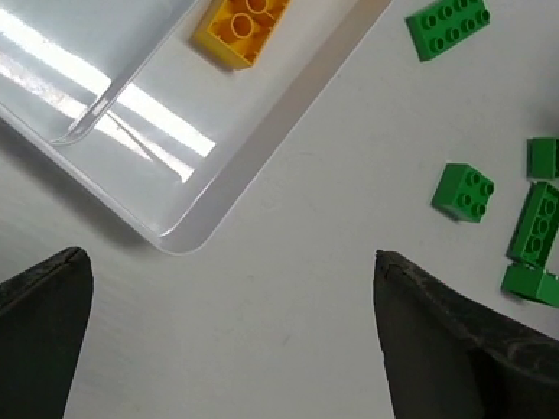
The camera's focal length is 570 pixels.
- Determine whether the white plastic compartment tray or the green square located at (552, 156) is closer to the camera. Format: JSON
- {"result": "white plastic compartment tray"}
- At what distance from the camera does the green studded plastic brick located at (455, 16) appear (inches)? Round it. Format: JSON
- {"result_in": 15}
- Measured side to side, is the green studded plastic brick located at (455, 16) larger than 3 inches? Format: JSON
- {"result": false}
